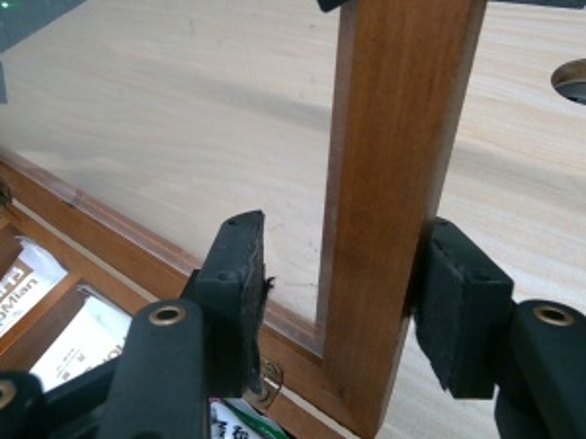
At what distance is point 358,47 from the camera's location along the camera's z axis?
0.225 feet

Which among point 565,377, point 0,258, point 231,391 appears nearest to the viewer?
point 565,377

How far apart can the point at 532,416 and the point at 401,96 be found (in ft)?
0.177

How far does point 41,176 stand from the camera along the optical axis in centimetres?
20.5

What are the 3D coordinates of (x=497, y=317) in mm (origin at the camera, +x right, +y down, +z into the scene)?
(34, 16, 71)

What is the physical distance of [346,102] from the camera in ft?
0.243

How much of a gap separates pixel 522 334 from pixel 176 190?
0.114 metres

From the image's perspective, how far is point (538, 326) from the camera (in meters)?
0.065

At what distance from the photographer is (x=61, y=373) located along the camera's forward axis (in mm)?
157

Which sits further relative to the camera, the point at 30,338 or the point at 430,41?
the point at 30,338

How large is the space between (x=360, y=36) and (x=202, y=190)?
0.080 meters

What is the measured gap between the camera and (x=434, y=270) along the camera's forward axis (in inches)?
3.18

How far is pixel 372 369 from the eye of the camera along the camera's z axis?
9.3 cm

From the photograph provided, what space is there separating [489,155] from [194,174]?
176 mm

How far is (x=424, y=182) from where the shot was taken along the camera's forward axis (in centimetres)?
7.1

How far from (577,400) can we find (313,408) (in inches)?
3.11

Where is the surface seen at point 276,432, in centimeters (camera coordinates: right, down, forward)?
(-0.5, 6.2, 12.4)

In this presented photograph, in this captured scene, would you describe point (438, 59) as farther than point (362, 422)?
No

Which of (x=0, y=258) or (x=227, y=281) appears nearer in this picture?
(x=227, y=281)

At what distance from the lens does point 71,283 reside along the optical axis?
0.560 feet

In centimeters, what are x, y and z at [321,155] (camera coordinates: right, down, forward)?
(0.6, -1.4, 8.9)

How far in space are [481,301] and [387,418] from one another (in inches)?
4.48

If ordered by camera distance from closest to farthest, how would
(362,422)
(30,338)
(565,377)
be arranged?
(565,377) < (362,422) < (30,338)
